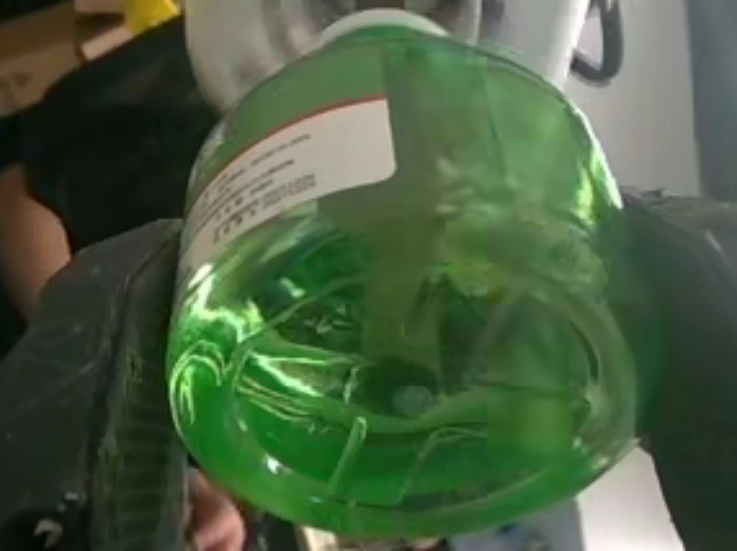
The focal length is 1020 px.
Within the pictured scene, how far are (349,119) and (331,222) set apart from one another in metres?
0.014

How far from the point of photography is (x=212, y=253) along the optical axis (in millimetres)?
84

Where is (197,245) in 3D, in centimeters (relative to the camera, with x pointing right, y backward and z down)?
(-1.5, -8.8, -0.3)

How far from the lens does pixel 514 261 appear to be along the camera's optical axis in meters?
0.082

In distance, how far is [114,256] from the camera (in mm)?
92

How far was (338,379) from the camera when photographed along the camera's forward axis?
0.091 metres

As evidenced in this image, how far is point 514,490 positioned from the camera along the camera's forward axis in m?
0.097

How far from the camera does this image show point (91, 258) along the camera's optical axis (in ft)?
0.300

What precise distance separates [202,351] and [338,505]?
0.076 feet

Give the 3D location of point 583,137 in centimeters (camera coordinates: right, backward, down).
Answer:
(2.0, -9.6, -1.3)

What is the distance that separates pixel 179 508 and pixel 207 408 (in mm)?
11

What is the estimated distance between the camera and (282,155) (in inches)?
3.51

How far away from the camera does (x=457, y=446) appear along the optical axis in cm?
9.4

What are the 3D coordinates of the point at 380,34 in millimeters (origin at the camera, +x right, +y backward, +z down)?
(1, -105, -25)

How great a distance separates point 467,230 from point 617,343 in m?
0.016

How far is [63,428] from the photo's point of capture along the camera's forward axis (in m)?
0.068

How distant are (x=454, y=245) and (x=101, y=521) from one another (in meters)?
0.034
